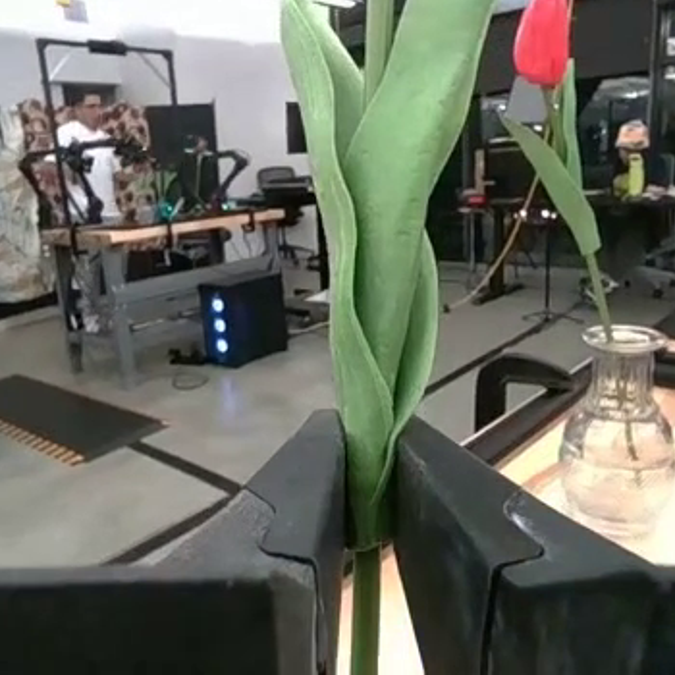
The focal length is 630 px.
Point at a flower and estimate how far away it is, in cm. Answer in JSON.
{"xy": [542, 37], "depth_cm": 32.0}
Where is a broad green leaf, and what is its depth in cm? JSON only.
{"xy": [567, 199], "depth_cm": 35.6}
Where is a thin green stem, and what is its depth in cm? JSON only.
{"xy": [367, 566], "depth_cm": 10.4}
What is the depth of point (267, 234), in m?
4.006
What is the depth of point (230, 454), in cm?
254.7
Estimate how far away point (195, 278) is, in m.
3.700
